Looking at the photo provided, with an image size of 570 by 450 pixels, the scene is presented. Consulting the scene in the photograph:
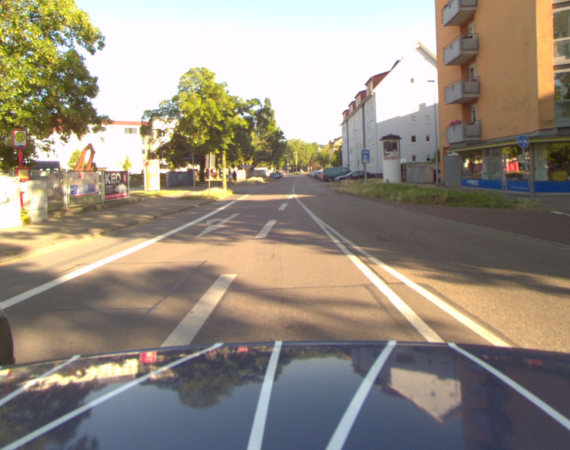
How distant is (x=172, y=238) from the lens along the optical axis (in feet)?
31.0

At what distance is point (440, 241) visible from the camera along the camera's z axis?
8351mm

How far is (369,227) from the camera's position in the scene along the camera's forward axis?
10303 mm

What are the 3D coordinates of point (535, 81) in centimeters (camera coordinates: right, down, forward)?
(1166, -671, 1513)

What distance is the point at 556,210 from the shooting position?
41.1 feet

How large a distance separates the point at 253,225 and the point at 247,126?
1412 centimetres

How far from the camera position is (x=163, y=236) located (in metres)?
9.76

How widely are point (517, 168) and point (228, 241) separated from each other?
75.6 feet

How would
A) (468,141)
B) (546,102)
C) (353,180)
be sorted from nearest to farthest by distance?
(546,102), (468,141), (353,180)

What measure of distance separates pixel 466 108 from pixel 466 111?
166mm

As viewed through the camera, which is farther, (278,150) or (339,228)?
(278,150)

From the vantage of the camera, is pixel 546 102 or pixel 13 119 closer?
pixel 13 119

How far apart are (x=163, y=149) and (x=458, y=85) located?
34613 mm

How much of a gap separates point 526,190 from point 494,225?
9332 millimetres

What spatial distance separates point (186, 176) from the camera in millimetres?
37896

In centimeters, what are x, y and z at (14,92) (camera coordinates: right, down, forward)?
(-944, -456, 1093)

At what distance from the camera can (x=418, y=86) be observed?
147 feet

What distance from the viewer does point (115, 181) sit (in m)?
16.9

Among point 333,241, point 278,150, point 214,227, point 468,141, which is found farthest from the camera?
point 278,150

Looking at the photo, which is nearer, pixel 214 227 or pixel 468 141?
pixel 214 227

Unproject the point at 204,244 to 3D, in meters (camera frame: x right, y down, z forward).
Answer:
(-1.98, 0.45, 8.31)

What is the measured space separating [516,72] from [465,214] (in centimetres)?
1043

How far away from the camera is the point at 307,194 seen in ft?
77.2
